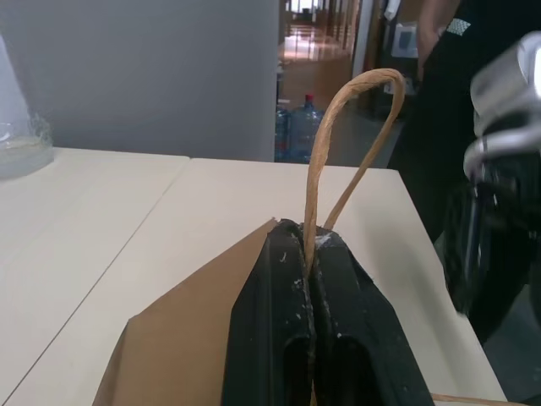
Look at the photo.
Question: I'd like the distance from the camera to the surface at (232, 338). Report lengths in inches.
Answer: Depth: 2.4 inches.

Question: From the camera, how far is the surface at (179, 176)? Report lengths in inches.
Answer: I'd estimate 22.9 inches.

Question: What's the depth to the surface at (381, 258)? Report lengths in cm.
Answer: The depth is 40.1 centimeters.

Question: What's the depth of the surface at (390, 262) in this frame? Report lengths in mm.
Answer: I'd say 396 millimeters.

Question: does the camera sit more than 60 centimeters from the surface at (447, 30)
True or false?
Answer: True

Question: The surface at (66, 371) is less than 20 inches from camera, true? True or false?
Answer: True

